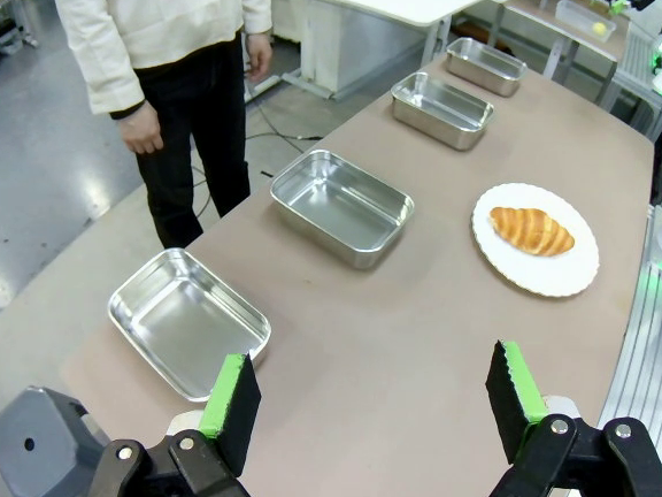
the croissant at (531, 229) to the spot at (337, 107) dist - 189 centimetres.
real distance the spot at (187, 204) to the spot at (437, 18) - 96 centimetres.
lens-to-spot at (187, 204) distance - 120 centimetres.
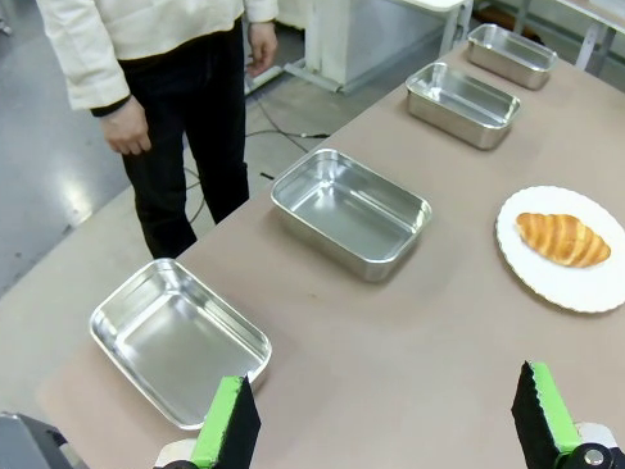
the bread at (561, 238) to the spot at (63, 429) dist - 65 centimetres.
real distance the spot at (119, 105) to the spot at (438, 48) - 237 centimetres.
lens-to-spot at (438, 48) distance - 266 centimetres.
